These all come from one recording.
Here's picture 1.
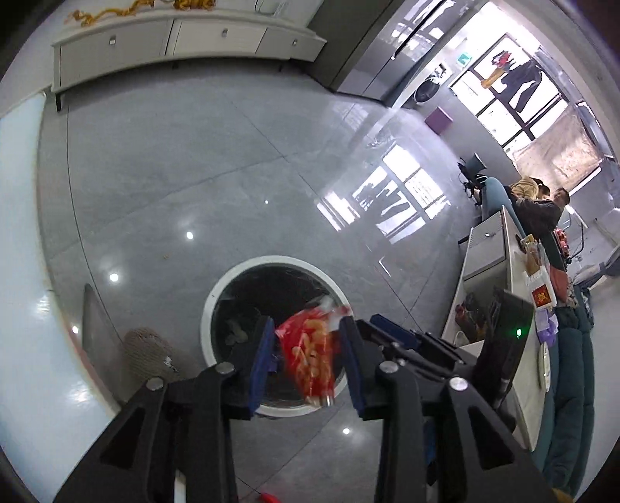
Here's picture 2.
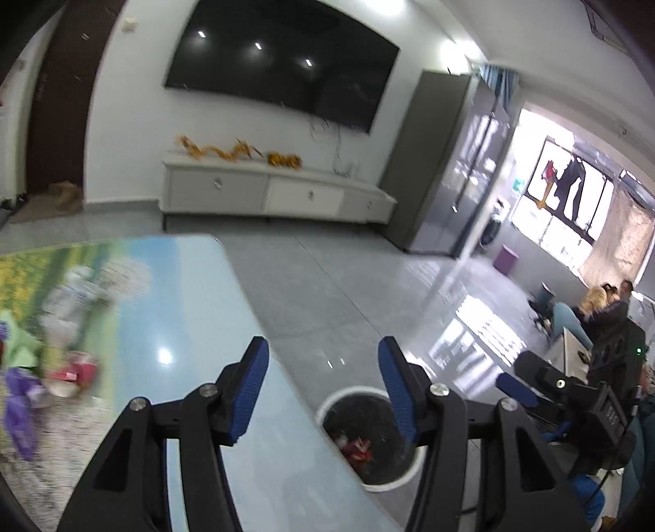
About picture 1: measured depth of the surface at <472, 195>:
212.3 centimetres
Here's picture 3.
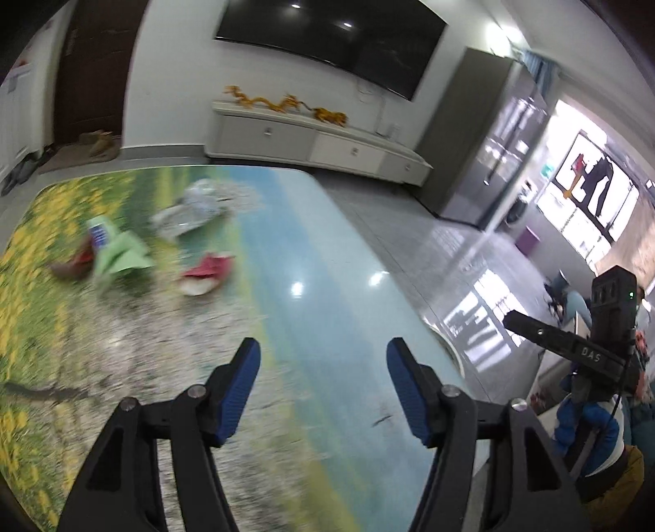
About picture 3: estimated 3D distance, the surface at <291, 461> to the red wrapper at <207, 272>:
18.0 centimetres
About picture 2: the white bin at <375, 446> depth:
52.1 centimetres
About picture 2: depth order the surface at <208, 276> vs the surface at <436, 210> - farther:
the surface at <436, 210>
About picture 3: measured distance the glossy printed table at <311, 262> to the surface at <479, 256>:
213.1 centimetres
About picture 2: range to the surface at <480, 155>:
183.8 centimetres
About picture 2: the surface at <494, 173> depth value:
211.7 centimetres
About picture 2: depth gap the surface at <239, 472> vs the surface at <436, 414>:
9.5 centimetres
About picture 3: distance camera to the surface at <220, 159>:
130.5 centimetres
